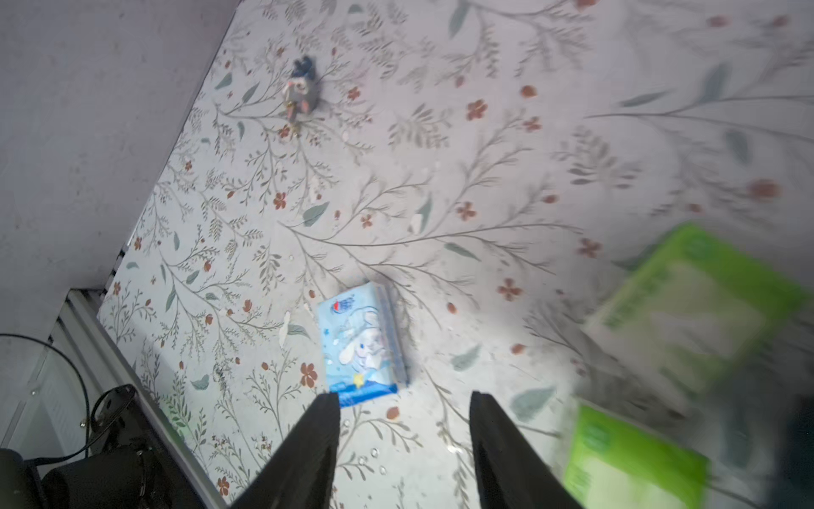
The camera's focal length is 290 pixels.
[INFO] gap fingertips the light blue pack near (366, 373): 11 cm
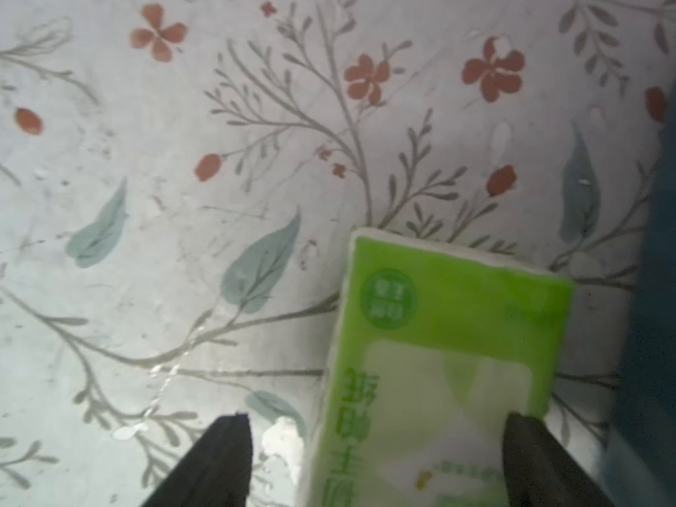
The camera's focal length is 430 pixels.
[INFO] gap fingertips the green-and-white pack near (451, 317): 3 cm
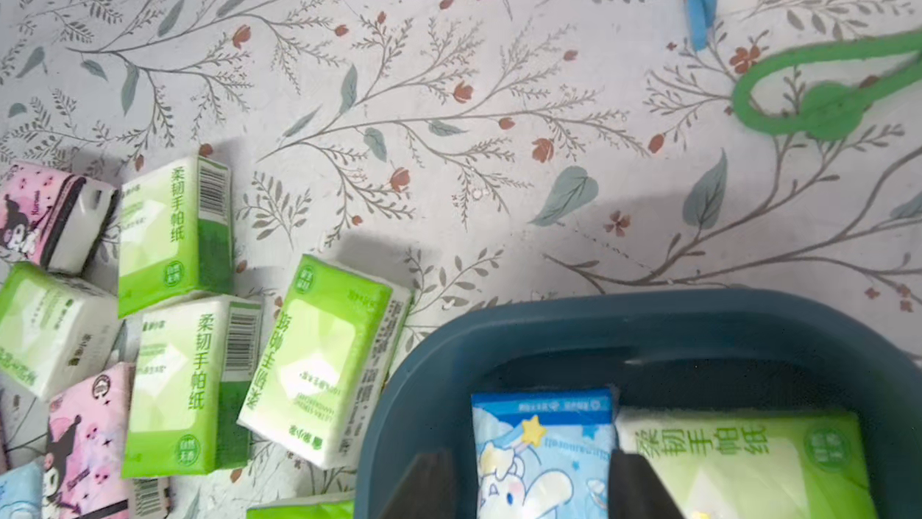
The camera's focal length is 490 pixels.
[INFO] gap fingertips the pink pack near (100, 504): 25 cm
